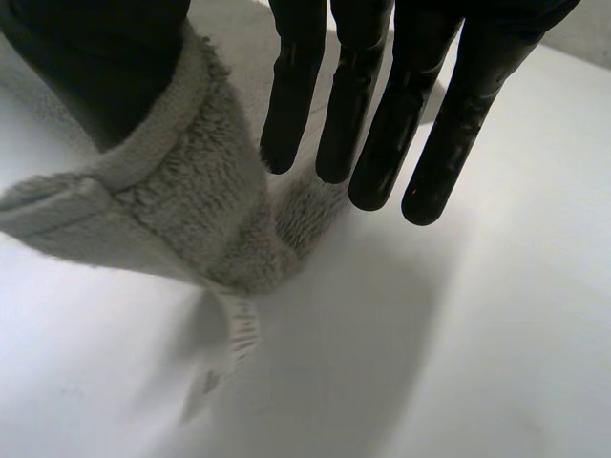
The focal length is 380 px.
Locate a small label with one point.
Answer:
(239, 334)

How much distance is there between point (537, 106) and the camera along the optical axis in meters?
0.49

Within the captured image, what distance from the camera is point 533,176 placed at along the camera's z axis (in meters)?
0.40

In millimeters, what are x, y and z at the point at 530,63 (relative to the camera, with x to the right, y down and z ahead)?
(342, -244, 559)

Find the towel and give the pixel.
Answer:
[191,210]

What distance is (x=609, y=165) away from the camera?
0.43m

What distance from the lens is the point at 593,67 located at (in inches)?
22.74

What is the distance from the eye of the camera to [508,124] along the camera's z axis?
1.504ft

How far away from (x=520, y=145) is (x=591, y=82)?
237 millimetres

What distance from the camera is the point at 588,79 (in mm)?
552

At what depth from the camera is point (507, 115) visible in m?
0.47

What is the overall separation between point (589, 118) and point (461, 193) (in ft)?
0.88

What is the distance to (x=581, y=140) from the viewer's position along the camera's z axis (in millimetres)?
457

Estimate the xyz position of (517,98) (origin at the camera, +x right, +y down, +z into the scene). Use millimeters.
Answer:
(288, -170, 498)
